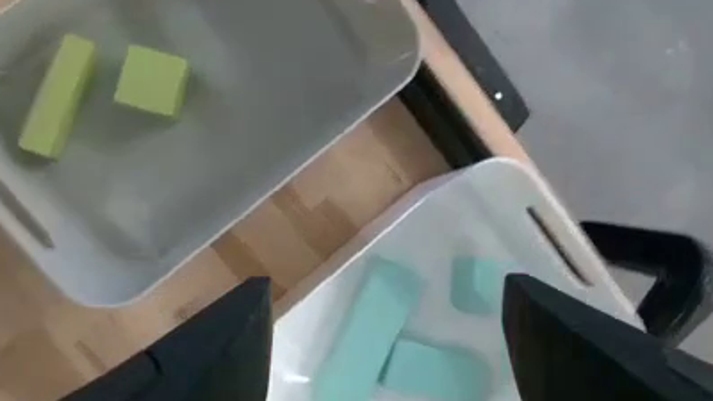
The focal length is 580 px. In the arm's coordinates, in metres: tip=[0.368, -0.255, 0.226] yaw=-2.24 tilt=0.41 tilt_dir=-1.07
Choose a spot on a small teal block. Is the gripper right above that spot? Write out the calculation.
Small teal block: at (391, 289)
Spot straight below the gripper: (292, 237)
Gap right in the picture ≈ 0.056 m
Gap up in the picture ≈ -0.030 m
Picture right, in the arm's axes = (cos(yaw), sin(yaw)) = (cos(-2.24), sin(-2.24)) = (-0.620, -0.784)
Picture up, in the arm's axes = (-sin(yaw), cos(yaw)) = (0.784, -0.620)
Move = gap right * picture right + gap up * picture up = 0.056 * (-0.620, -0.784) + (-0.030) * (0.784, -0.620) = (-0.058, -0.025) m
New position = tip + move = (0.368, -0.255) + (-0.058, -0.025) = (0.310, -0.280) m
Length of the move = sqrt((-0.058)^2 + (-0.025)^2) = 0.063 m
Lined up (within 0.02 m)? 0.063 >= 0.02, so no
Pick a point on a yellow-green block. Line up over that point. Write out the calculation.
Yellow-green block: at (50, 120)
Spot straight below the gripper: (292, 237)
Gap right in the picture ≈ -0.125 m
Gap up in the picture ≈ 0.062 m
Picture right, in the arm's axes = (cos(yaw), sin(yaw)) = (cos(-2.24), sin(-2.24)) = (-0.620, -0.784)
Picture up, in the arm's axes = (-sin(yaw), cos(yaw)) = (0.784, -0.620)
Move = gap right * picture right + gap up * picture up = -0.125 * (-0.620, -0.784) + 0.062 * (0.784, -0.620) = (0.126, 0.060) m
New position = tip + move = (0.368, -0.255) + (0.126, 0.060) = (0.494, -0.195) m
Length of the move = sqrt(0.126^2 + 0.060^2) = 0.140 m
Lined up before the move (within 0.02 m)? 0.140 >= 0.02, so no
